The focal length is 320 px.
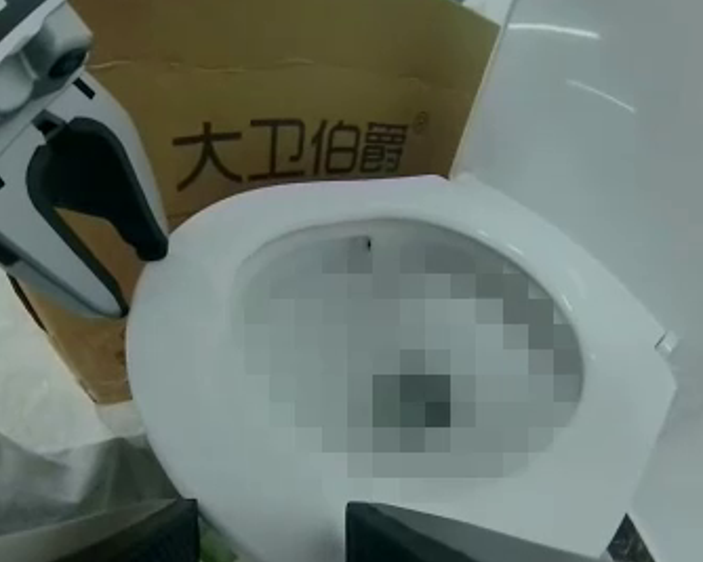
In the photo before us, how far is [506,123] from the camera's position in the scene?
382 mm

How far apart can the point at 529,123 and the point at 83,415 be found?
0.836m

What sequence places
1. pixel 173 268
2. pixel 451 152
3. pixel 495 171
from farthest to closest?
pixel 451 152 > pixel 495 171 > pixel 173 268

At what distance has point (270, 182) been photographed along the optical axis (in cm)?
41.4

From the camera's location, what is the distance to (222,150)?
0.352 meters

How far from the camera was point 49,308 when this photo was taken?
0.303 meters

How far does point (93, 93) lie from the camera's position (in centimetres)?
13.0

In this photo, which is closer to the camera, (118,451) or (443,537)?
(443,537)

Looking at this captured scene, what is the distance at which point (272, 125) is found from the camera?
0.373 meters

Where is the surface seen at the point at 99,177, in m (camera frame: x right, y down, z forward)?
(-0.140, -0.068, 0.150)

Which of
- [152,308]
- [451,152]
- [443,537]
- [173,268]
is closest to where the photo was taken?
[443,537]

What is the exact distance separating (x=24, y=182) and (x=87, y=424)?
1.885 ft

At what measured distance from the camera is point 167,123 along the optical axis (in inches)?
11.71

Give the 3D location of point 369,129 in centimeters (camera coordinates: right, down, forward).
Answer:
(3.1, -21.7, 46.2)

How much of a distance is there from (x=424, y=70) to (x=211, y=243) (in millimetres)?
435

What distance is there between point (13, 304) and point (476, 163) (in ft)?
3.412

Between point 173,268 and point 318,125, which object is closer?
point 173,268

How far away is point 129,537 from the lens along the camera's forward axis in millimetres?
42

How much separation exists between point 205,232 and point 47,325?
358 mm

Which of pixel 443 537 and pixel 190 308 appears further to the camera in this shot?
pixel 190 308

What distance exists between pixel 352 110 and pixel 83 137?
0.362 m

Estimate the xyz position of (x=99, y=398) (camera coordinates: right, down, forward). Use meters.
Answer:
(-0.457, 0.203, 0.437)

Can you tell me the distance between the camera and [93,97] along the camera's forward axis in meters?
0.130
